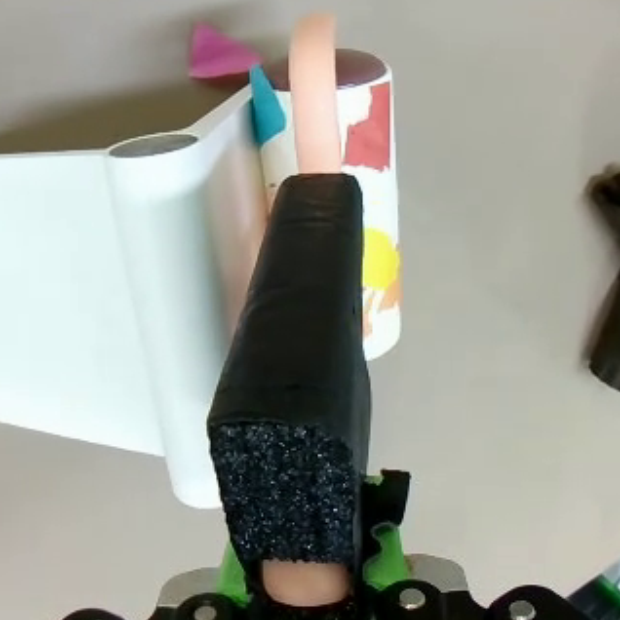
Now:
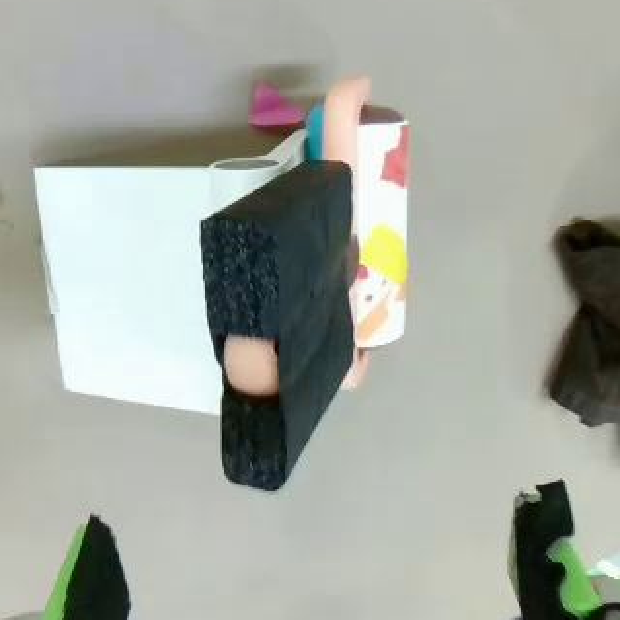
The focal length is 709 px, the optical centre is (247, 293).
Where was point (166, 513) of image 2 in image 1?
[139, 545]
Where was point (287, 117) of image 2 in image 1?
[235, 66]
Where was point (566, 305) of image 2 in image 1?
[606, 263]
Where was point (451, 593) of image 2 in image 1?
[484, 590]
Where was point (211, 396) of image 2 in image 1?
[152, 435]
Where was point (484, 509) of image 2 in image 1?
[518, 500]
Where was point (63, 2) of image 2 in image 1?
out of view
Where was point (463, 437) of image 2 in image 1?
[489, 426]
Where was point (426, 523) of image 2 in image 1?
[451, 523]
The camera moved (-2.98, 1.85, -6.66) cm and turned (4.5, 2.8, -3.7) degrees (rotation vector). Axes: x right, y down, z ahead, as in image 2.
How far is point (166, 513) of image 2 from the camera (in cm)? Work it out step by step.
Match in image 1: (139, 545)
Lens distortion: too large to triangulate
Depth ~ 36.2 cm
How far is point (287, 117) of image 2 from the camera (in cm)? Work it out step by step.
Match in image 1: (235, 66)
Lens distortion: too large to triangulate
Depth ~ 32.5 cm
